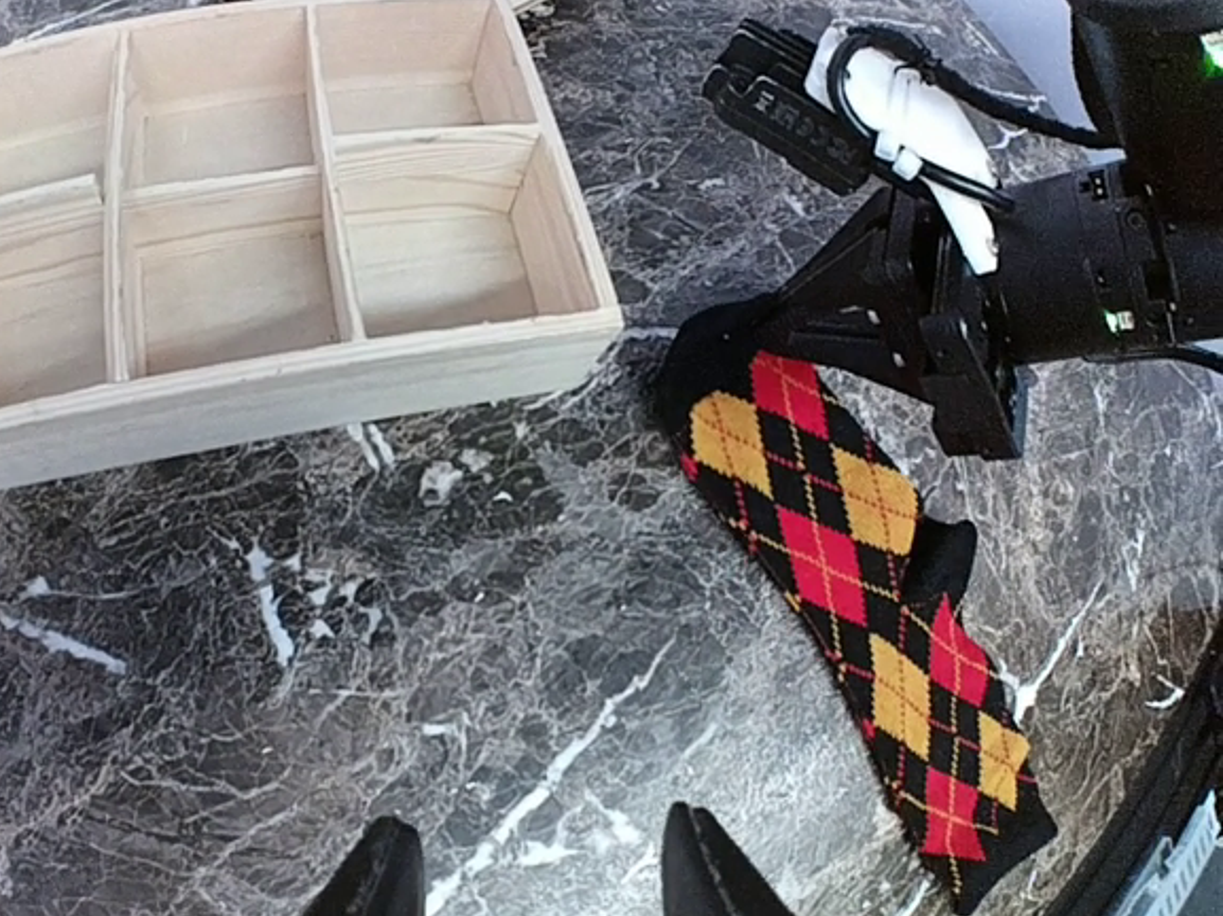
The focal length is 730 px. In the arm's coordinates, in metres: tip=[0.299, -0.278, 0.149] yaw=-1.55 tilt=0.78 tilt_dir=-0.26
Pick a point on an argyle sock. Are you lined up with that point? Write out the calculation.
Argyle sock: at (772, 452)
Where the gripper would land if it went straight down: (430, 761)
Error right in the picture ≈ 0.131 m
Error up in the picture ≈ 0.110 m
Picture right, in the arm's axes = (cos(yaw), sin(yaw)) = (cos(-1.55), sin(-1.55)) = (0.021, -1.000)
Picture up, in the arm's axes = (-sin(yaw), cos(yaw)) = (1.000, 0.021)
Move = error right × picture right + error up × picture up = 0.131 × (0.021, -1.000) + 0.110 × (1.000, 0.021) = (0.113, -0.129) m
Target = tip + move = (0.299, -0.278) + (0.113, -0.129) = (0.412, -0.407) m
Distance to move = √(0.113² + (-0.129)²) = 0.171 m
Lined up (within 0.02 m)? 0.171 ≥ 0.02, so no
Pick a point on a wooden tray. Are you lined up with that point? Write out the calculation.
Wooden tray: at (179, 234)
Where the gripper would land if it went straight down: (430, 761)
Error right in the picture ≈ -0.098 m
Error up in the picture ≈ 0.174 m
Picture right, in the arm's axes = (cos(yaw), sin(yaw)) = (cos(-1.55), sin(-1.55)) = (0.021, -1.000)
Picture up, in the arm's axes = (-sin(yaw), cos(yaw)) = (1.000, 0.021)
Move = error right × picture right + error up × picture up = -0.098 × (0.021, -1.000) + 0.174 × (1.000, 0.021) = (0.172, 0.102) m
Target = tip + move = (0.299, -0.278) + (0.172, 0.102) = (0.471, -0.176) m
Distance to move = √(0.172² + 0.102²) = 0.200 m
Lined up (within 0.02 m)? 0.200 ≥ 0.02, so no
